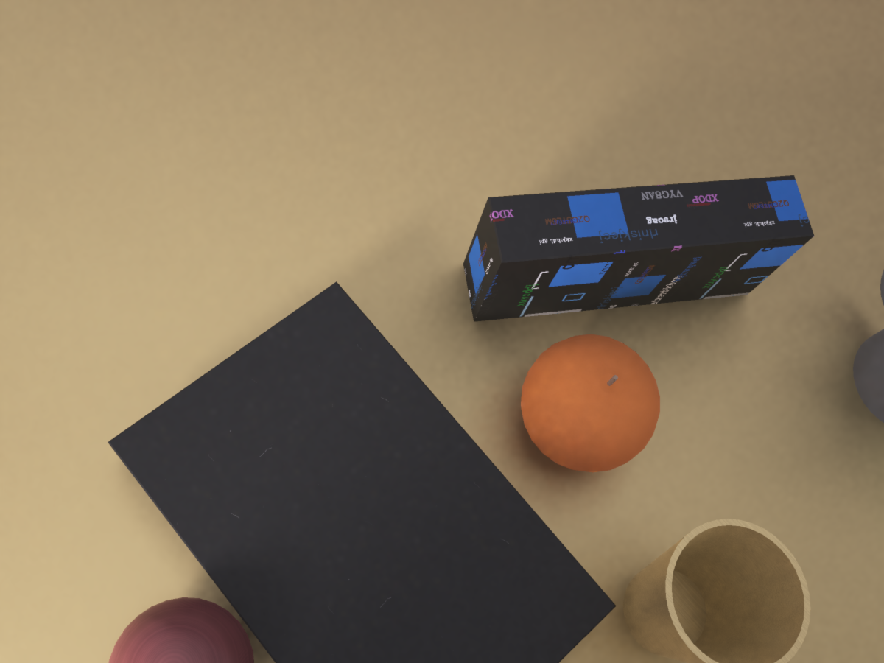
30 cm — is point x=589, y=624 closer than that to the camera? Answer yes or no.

No

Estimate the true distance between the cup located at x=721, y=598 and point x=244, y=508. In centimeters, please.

25.7 cm

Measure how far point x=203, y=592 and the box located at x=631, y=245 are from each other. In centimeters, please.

29.0 cm

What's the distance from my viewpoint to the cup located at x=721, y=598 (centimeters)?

48.3 cm

